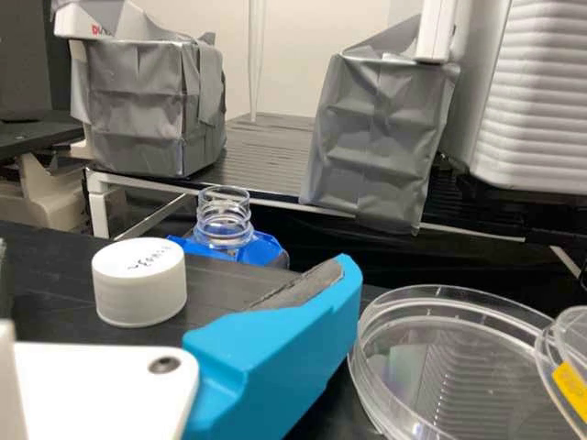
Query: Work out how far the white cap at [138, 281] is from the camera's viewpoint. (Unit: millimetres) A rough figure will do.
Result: Approximately 159 mm
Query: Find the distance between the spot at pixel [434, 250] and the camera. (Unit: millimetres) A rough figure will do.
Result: Approximately 389 mm
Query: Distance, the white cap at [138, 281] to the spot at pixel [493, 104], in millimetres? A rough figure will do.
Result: Approximately 240 mm
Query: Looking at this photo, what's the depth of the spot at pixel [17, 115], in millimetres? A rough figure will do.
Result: Approximately 458 mm
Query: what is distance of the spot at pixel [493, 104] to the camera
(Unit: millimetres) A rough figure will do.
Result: Approximately 263 mm
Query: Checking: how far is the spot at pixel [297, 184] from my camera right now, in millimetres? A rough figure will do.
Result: Approximately 375 mm
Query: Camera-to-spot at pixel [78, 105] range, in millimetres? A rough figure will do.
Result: Approximately 353 mm
